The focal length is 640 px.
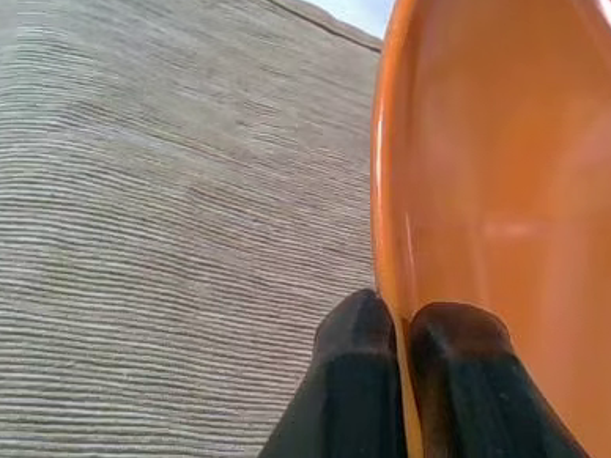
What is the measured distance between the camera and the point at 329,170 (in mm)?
181

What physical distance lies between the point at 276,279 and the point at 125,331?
0.038 metres

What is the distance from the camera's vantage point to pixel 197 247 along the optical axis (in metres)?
0.143

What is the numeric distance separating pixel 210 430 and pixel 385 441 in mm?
60

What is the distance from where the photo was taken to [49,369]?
111mm

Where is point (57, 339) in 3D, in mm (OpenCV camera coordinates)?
(-44, 20, 115)

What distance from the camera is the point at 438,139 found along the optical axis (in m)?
0.153

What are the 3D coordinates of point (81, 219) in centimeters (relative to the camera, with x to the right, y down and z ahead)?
(-4.6, -0.2, 13.3)

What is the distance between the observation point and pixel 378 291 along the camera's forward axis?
4.33 inches

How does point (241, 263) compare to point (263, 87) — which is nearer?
point (241, 263)

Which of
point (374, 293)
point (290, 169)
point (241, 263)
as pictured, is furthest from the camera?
point (290, 169)

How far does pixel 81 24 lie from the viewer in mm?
174

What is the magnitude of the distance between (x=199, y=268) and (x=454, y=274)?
57 mm

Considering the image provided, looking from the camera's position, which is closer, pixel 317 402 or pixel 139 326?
pixel 317 402

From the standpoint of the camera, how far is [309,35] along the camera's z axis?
9.05 inches

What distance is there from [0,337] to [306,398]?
6.5 centimetres

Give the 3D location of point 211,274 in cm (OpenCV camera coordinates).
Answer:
(-2.0, 1.0, 14.0)

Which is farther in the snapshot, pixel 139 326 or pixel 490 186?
pixel 490 186

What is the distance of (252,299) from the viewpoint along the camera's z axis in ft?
0.463

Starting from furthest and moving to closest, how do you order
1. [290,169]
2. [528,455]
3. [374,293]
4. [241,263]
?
[290,169], [241,263], [374,293], [528,455]

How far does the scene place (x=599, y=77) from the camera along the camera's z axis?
0.646ft
